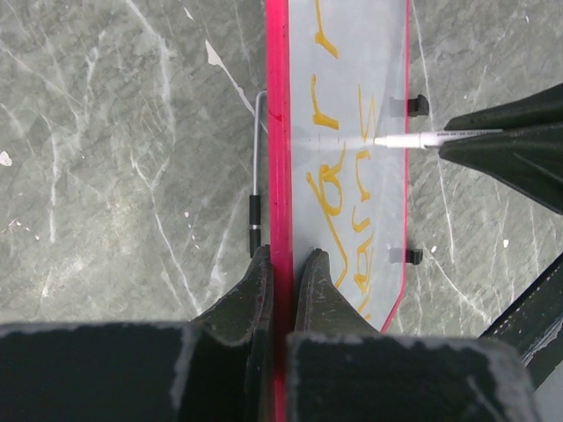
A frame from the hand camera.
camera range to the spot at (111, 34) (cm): 30.7
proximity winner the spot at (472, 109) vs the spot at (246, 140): spot at (246, 140)
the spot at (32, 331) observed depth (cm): 3.7
